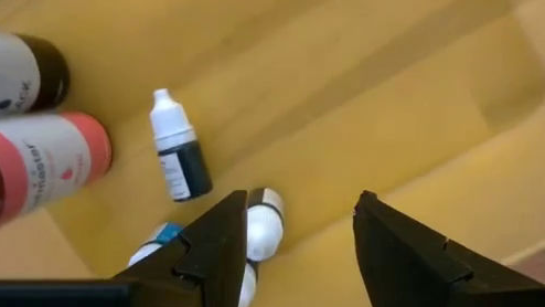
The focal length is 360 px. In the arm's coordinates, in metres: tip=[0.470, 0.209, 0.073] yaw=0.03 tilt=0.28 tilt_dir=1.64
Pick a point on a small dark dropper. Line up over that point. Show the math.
Small dark dropper: at (181, 154)
Where the gripper would land: (297, 178)
Offset right in the image ≈ -0.052 m
Offset up in the image ≈ 0.015 m
Image right, in the arm's axes = (cos(yaw), sin(yaw)) = (cos(0.03), sin(0.03)) = (1.000, 0.030)
Image up, in the arm's axes = (-sin(yaw), cos(yaw)) = (-0.030, 1.000)
Move = offset right × image right + offset up × image up = -0.052 × (1.000, 0.030) + 0.015 × (-0.030, 1.000) = (-0.052, 0.013) m
New position = tip + move = (0.470, 0.209) + (-0.052, 0.013) = (0.418, 0.222) m
Distance to move = √((-0.052)² + 0.013²) = 0.054 m
Lined up to begin with (within 0.02 m)? 0.054 ≥ 0.02, so no
